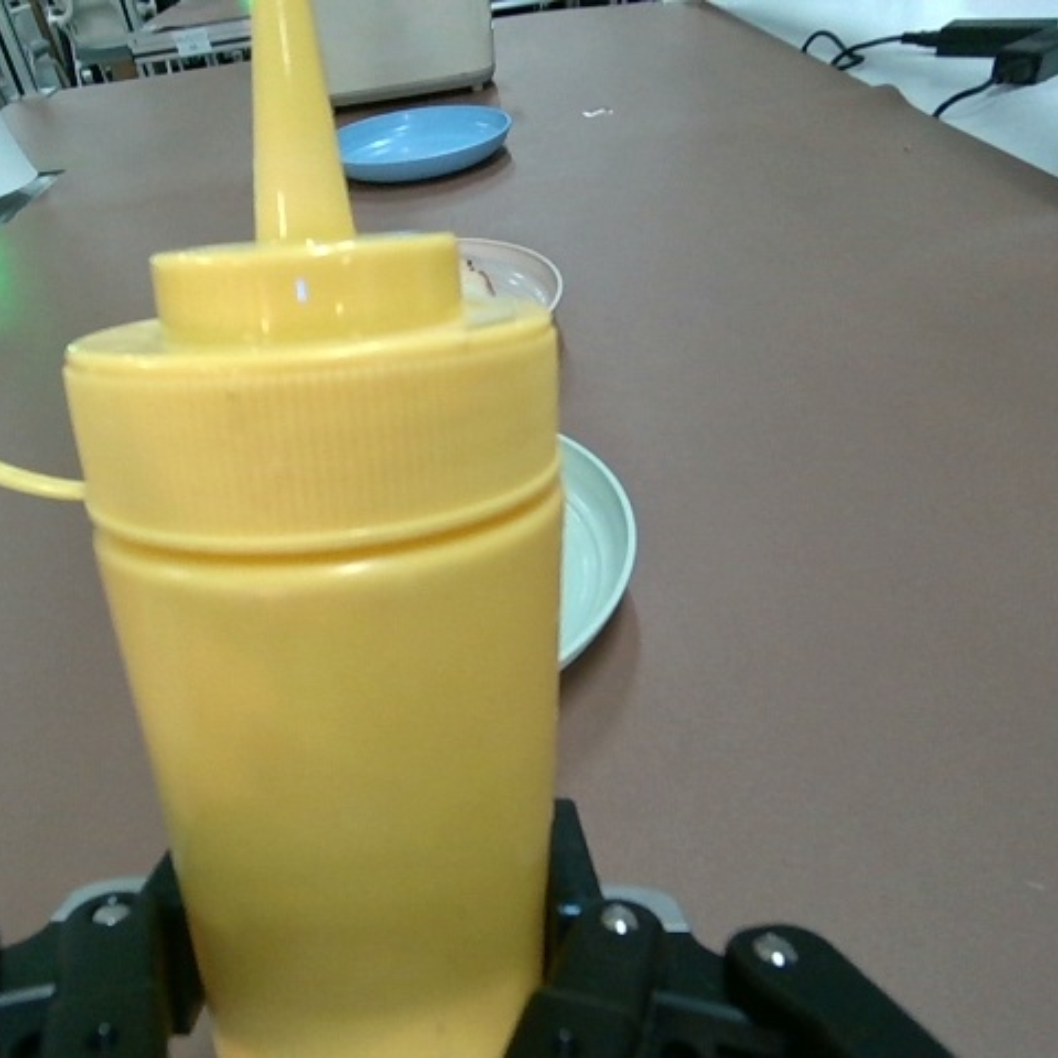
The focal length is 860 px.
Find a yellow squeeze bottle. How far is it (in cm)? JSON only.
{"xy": [320, 446], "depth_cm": 7.6}
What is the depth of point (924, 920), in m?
0.236
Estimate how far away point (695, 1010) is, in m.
0.104
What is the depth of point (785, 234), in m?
0.613
